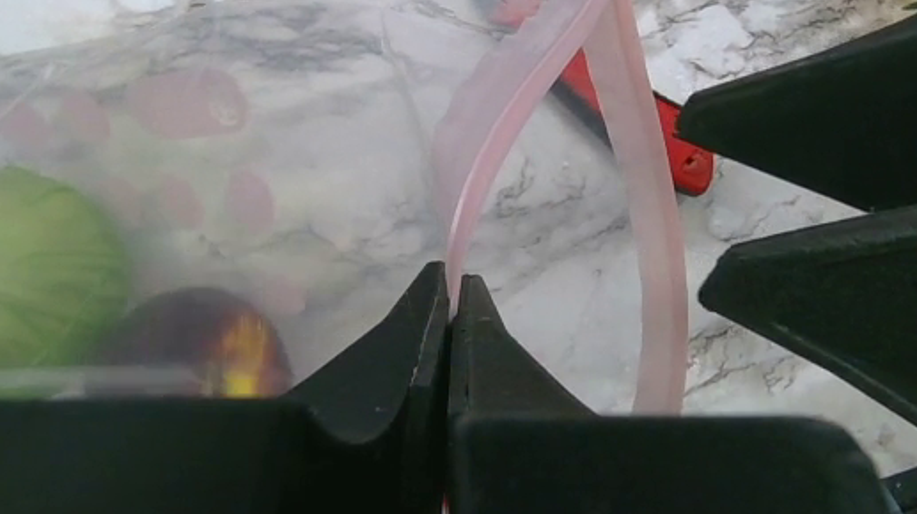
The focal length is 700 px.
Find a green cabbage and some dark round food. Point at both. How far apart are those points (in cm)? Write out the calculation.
Green cabbage: pixel (16, 261), depth ≈ 27.4 cm
Dark round food: pixel (201, 328), depth ≈ 32.8 cm
Offset across the image ≈ 6.4 cm
Depth offset = 32.8 - 27.4 = 5.4 cm
Straight-line distance = √(offset across the image² + depth offset²) = √(6.4² + 5.4²) = 8.4 cm
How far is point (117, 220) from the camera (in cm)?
33.8
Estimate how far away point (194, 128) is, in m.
0.35
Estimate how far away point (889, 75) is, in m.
0.19
